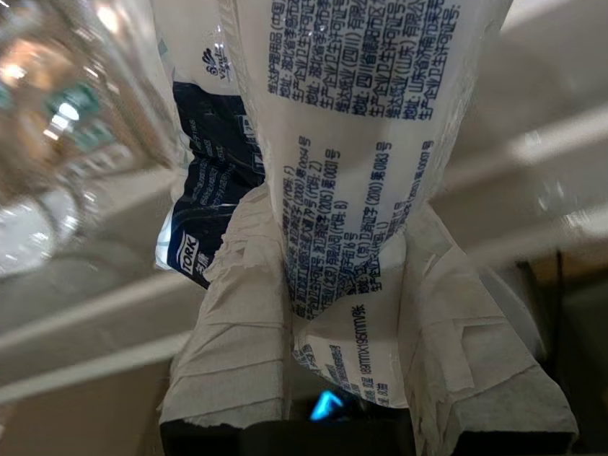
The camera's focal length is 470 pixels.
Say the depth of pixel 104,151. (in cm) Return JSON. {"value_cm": 43.9}
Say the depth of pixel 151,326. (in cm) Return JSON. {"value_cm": 39.5}
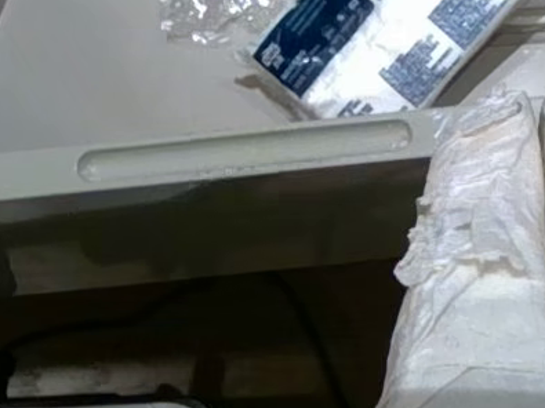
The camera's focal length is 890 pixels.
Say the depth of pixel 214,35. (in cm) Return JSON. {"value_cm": 54.9}
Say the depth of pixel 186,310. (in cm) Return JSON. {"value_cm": 90.3}
